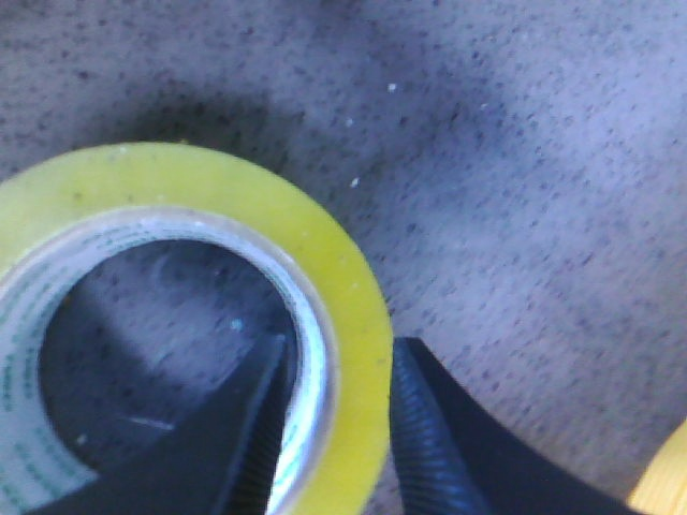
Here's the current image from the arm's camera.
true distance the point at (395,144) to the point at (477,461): 12.8 centimetres
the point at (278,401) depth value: 10.1 centimetres
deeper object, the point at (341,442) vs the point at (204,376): the point at (204,376)
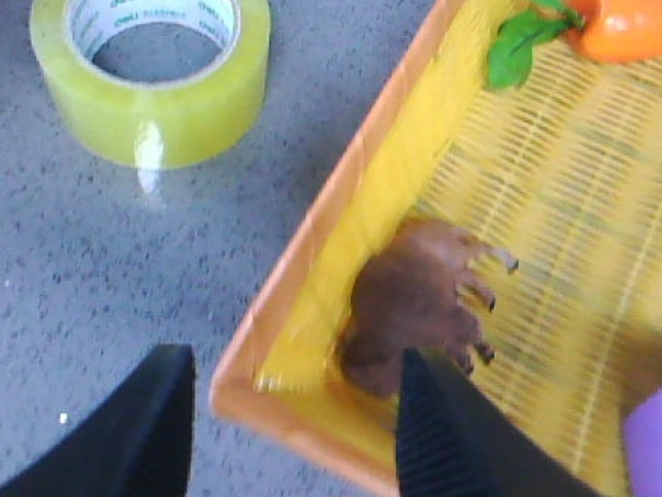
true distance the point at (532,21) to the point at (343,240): 17.0 centimetres
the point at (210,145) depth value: 35.5 centimetres
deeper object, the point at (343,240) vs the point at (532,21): the point at (532,21)
